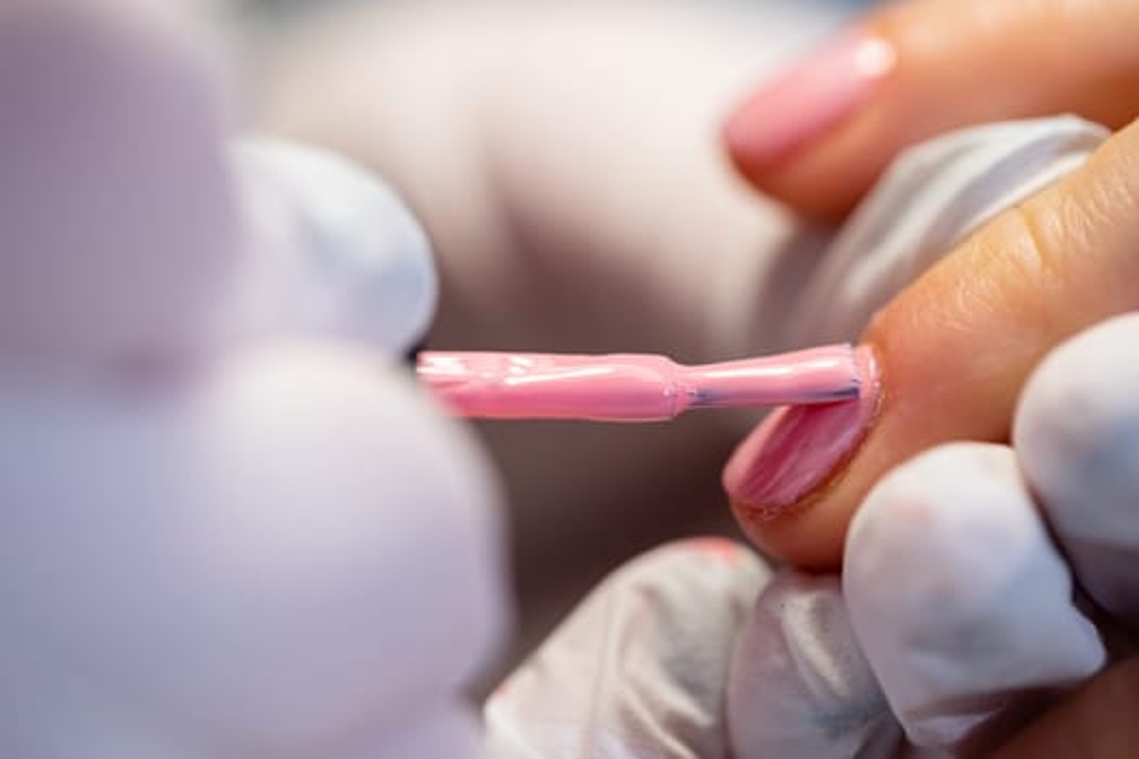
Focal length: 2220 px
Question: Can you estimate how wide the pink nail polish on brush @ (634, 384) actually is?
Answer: 0.4 centimeters

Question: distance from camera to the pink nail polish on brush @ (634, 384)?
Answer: 14.0 centimeters

